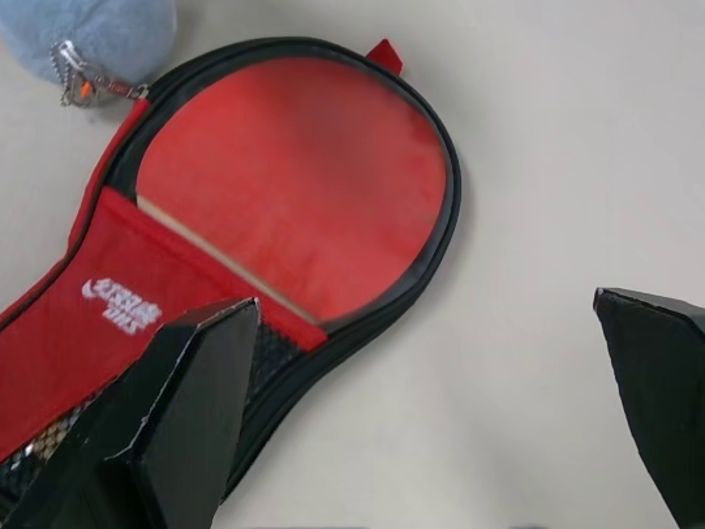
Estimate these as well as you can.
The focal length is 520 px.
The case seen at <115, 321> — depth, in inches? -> 7.7 in
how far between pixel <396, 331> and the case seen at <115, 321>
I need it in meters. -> 0.113 m
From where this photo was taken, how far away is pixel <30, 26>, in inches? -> 8.0 in
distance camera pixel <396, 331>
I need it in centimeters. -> 22.7 cm
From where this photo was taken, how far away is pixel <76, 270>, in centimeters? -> 20.1 cm
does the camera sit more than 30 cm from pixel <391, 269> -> no
